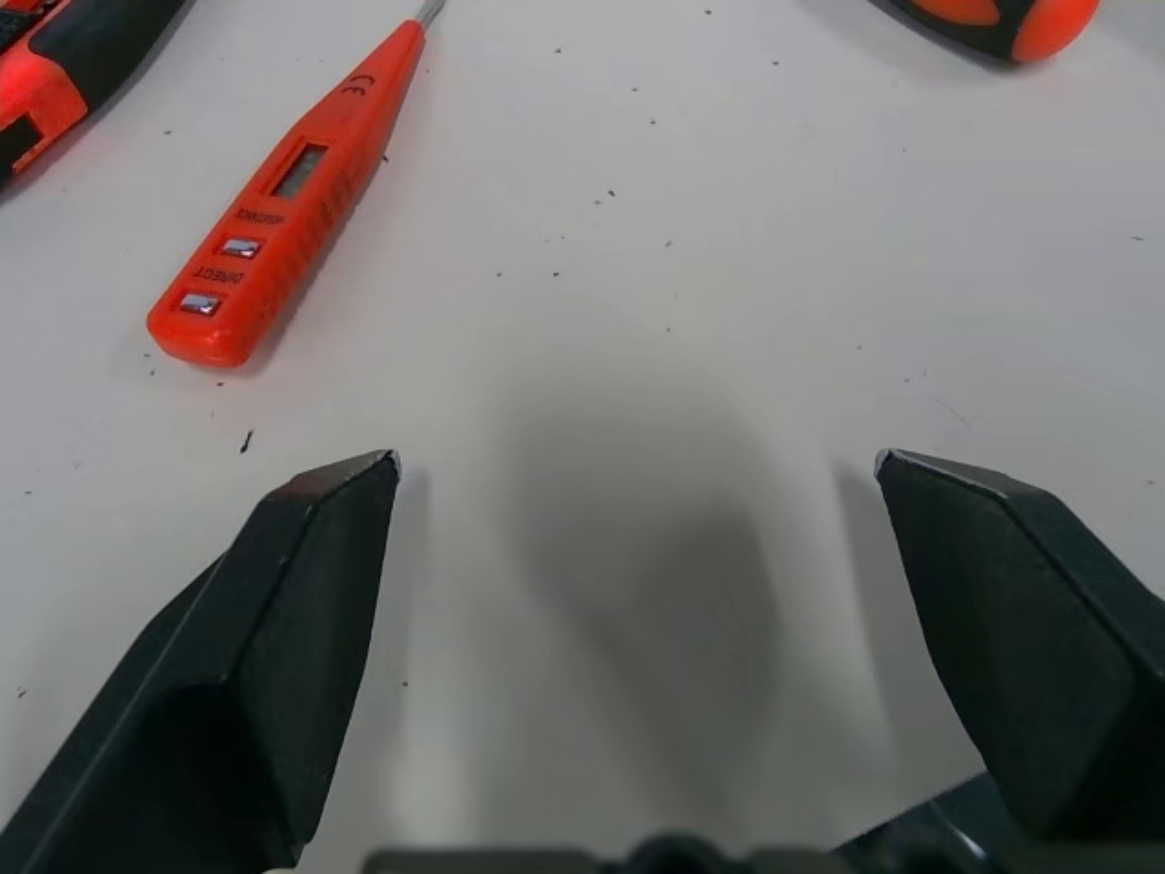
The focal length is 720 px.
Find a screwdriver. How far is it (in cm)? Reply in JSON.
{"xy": [268, 244], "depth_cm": 12.9}
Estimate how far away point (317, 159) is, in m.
0.143
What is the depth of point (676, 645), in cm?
10.6
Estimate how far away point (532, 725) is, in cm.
10.1
